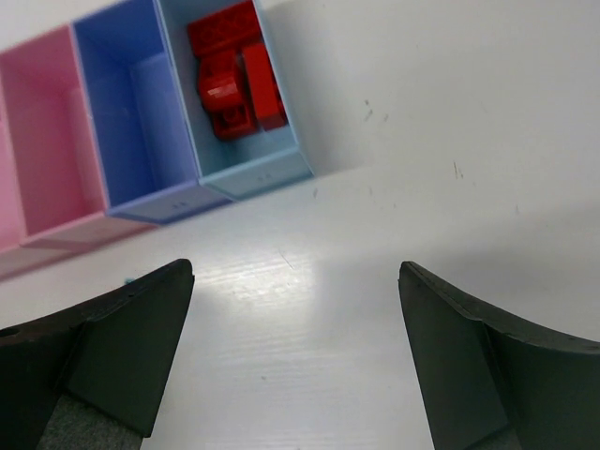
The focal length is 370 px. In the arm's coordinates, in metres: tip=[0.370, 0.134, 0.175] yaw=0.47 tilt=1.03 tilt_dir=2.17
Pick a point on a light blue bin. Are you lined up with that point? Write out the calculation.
Light blue bin: at (253, 173)
Going straight down, the gripper lands at: (342, 273)
Offset right in the image: about -0.056 m
Offset up in the image: about 0.070 m
Image right, in the arm's axes = (cos(yaw), sin(yaw)) = (cos(0.47), sin(0.47)) = (0.892, 0.453)
Image up, in the arm's axes = (-sin(yaw), cos(yaw)) = (-0.453, 0.892)
Move = offset right * image right + offset up * image up = -0.056 * (0.892, 0.453) + 0.070 * (-0.453, 0.892) = (-0.082, 0.037) m
Goal = tip + move = (0.370, 0.134) + (-0.082, 0.037) = (0.288, 0.171) m
Length of the move = sqrt((-0.082)^2 + 0.037^2) = 0.090 m
Lined up (within 0.02 m)? 0.090 >= 0.02, so no
